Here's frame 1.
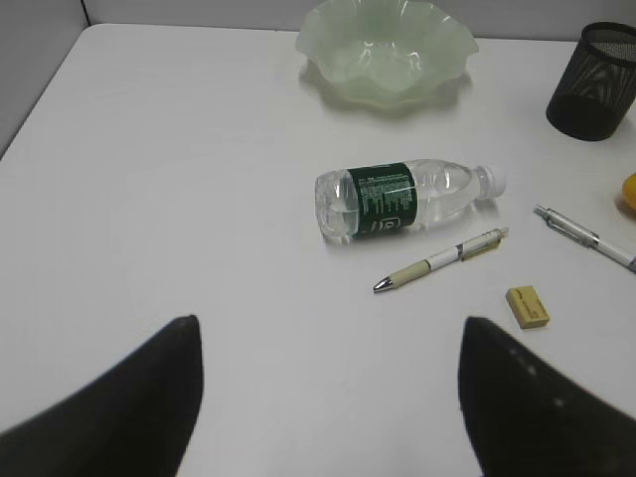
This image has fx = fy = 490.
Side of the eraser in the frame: right.
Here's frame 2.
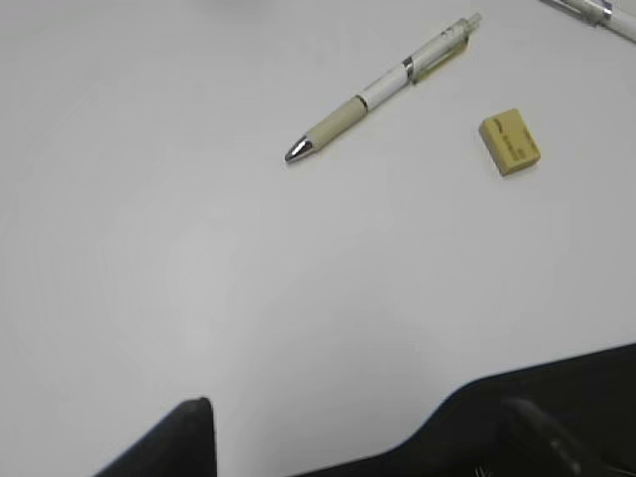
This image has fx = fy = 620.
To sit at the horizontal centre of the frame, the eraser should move left.
